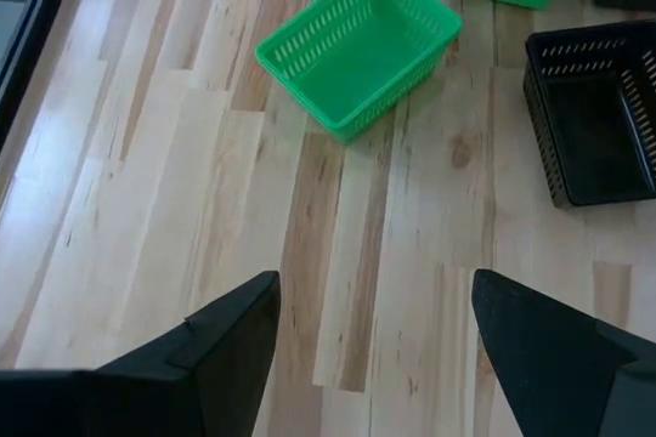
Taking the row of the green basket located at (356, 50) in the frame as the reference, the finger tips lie below it.
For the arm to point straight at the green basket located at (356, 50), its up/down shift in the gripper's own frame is 3in up.
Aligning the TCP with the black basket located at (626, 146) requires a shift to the right.
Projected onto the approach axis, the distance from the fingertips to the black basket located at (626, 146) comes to 11in.
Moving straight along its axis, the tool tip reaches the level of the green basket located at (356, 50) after 14in.
